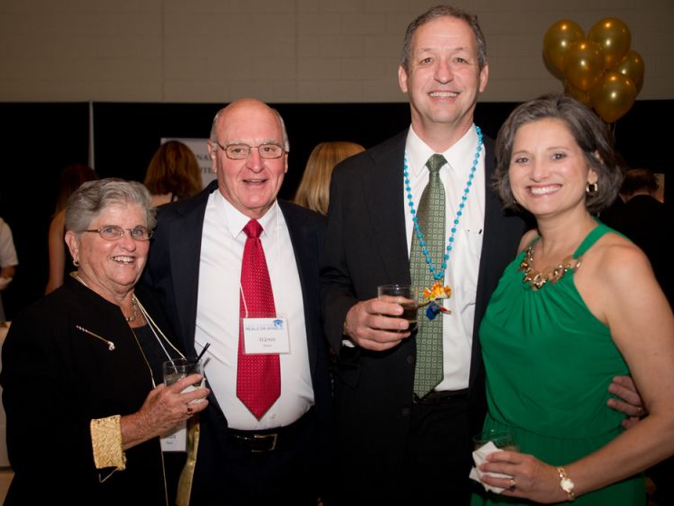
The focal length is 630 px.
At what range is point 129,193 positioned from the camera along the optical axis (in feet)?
7.62

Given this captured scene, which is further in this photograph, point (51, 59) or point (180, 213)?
point (51, 59)

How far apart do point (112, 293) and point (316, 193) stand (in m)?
2.03

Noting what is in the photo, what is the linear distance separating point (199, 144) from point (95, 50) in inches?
72.4

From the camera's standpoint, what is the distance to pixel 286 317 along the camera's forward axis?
251 centimetres

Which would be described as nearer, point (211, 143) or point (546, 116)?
point (546, 116)

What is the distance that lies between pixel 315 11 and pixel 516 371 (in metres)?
6.43

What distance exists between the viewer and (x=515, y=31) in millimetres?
7260

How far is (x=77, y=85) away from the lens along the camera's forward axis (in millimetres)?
7659

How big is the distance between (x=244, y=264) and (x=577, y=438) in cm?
135

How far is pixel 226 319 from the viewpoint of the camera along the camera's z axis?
244 centimetres

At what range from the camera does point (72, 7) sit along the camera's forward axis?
7.57m

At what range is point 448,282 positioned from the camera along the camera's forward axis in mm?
2143

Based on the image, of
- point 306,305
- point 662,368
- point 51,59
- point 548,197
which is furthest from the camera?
point 51,59

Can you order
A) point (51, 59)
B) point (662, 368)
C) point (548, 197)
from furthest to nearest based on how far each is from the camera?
point (51, 59)
point (548, 197)
point (662, 368)

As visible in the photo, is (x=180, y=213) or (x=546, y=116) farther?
(x=180, y=213)

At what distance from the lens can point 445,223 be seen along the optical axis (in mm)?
2155

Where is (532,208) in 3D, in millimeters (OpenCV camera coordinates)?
(594, -136, 1915)

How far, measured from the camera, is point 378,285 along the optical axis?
216 centimetres

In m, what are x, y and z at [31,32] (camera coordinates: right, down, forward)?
(-3.67, -2.65, 7.64)

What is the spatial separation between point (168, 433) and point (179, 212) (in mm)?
883

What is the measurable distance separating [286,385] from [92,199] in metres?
1.00

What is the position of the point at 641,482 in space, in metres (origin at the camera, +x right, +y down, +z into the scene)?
(0.89, 0.67, 1.83)
